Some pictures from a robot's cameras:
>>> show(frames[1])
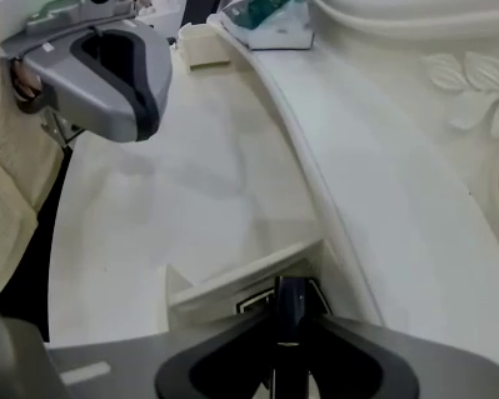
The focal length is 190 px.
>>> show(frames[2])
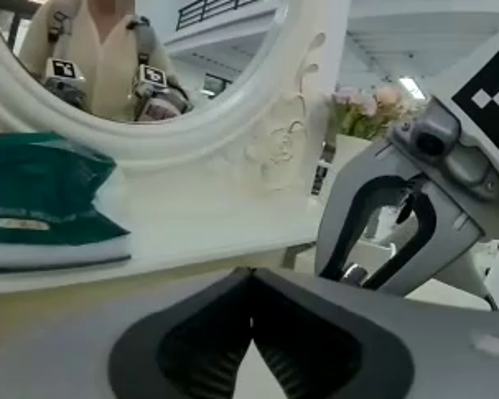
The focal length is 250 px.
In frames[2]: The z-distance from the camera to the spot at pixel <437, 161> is 0.13 metres.
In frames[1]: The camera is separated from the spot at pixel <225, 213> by 0.20 metres.
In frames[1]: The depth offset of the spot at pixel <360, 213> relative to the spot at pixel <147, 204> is -0.12 metres.
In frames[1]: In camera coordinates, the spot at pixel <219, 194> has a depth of 0.21 metres.
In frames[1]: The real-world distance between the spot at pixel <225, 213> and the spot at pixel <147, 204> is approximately 0.09 metres.
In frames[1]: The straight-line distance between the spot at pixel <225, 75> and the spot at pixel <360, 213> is 0.39 metres.
